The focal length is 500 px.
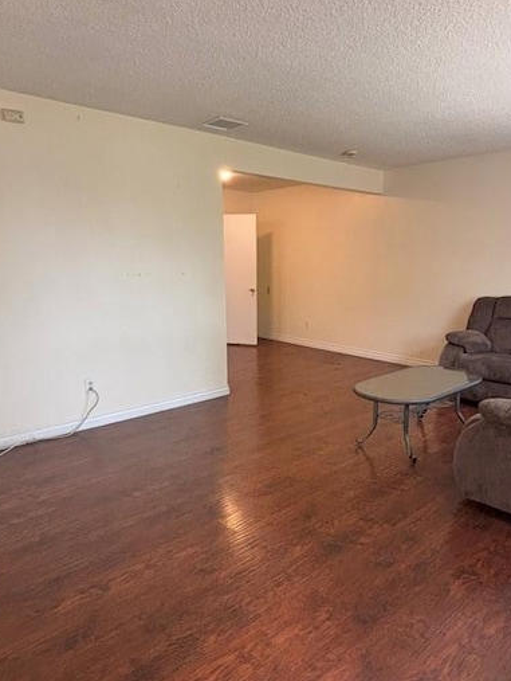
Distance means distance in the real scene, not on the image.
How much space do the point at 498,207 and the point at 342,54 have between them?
3.32 metres

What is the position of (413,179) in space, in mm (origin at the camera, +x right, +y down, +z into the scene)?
(1969, -1981, 6074)

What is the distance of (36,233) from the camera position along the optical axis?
12.4ft

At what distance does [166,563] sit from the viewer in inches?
90.6

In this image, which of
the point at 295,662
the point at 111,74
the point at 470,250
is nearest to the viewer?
the point at 295,662

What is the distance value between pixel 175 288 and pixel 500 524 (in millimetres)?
3266

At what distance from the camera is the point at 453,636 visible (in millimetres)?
1794

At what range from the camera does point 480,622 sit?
1.86 metres

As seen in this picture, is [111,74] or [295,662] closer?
[295,662]

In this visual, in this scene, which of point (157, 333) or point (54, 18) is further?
point (157, 333)

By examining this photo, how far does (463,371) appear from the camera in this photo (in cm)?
430

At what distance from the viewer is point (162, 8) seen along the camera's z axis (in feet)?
7.56

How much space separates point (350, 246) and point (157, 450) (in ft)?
14.4

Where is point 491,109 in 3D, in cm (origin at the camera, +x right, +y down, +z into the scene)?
(183, -178, 378)

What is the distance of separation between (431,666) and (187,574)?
1.07 m

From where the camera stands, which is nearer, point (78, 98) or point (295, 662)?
point (295, 662)

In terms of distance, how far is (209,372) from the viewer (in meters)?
5.02

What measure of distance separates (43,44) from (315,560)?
9.84 ft

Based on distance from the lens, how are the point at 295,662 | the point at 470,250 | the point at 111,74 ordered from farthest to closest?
the point at 470,250 → the point at 111,74 → the point at 295,662

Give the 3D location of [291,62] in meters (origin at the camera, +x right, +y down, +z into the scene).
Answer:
(0.22, -1.60, 2.90)

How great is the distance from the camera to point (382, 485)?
3026 millimetres

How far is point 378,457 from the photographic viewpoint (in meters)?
3.48

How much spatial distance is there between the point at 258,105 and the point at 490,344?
3140mm
